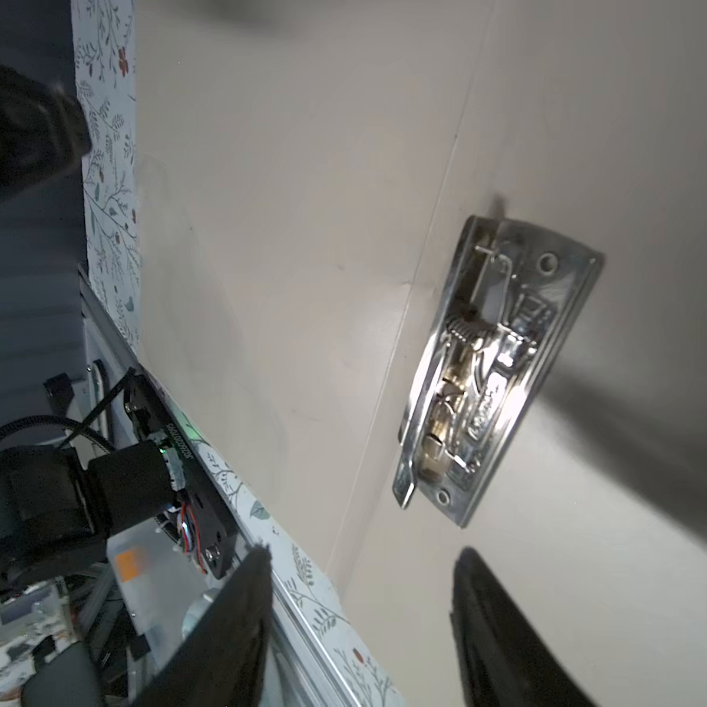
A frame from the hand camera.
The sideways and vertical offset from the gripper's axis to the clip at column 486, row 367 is 4.2 cm right and 2.2 cm up.
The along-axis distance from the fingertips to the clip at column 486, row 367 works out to 5.2 cm.
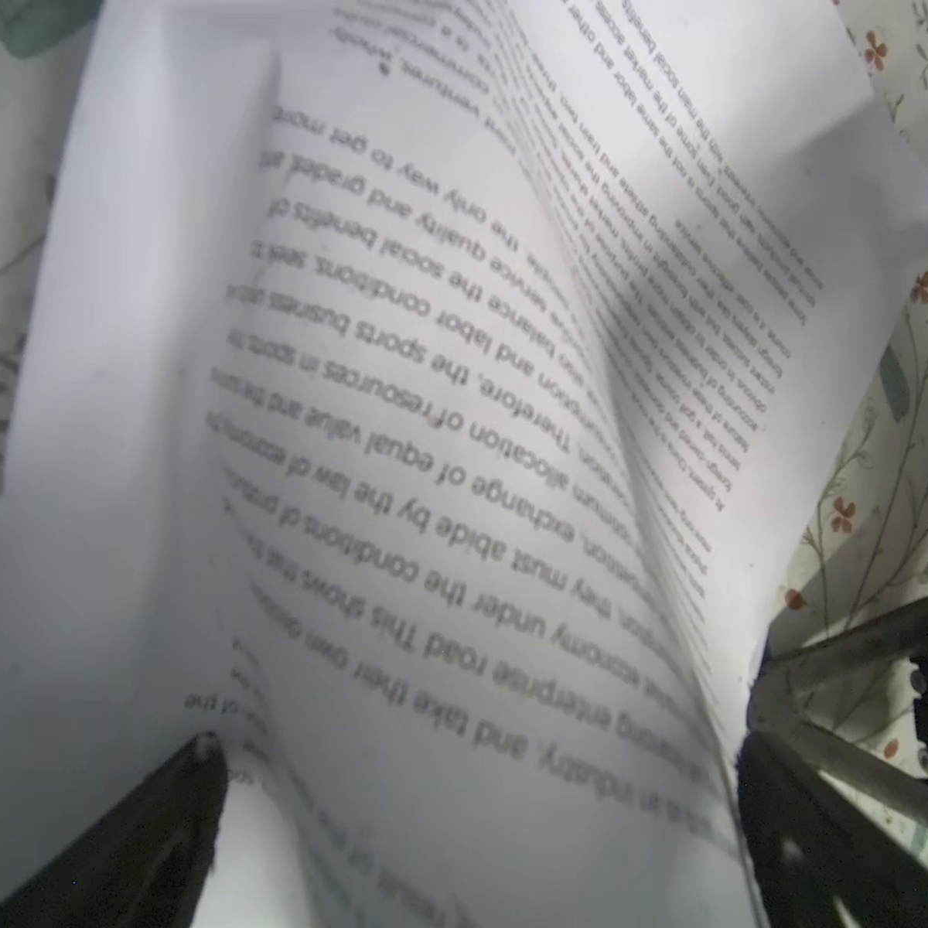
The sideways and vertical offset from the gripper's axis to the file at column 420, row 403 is 0.8 cm left and 6.2 cm up.
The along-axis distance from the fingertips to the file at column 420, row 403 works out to 0.8 cm.
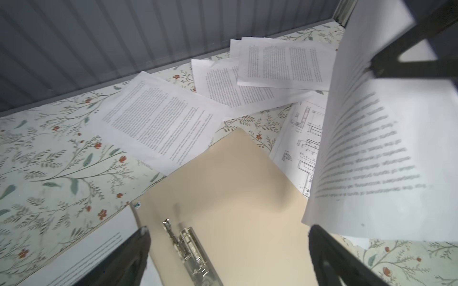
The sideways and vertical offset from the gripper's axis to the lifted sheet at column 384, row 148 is 12.4 cm right and 2.7 cm up.
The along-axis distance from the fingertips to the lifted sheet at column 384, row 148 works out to 4.8 cm.
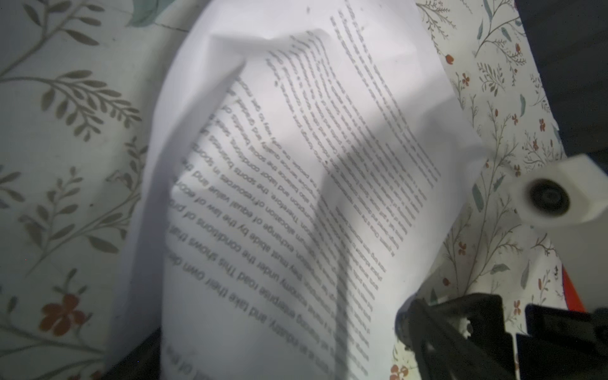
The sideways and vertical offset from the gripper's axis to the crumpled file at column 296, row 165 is 0.3 cm left and 4.9 cm up.
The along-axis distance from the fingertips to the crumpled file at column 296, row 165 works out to 4.3 cm.
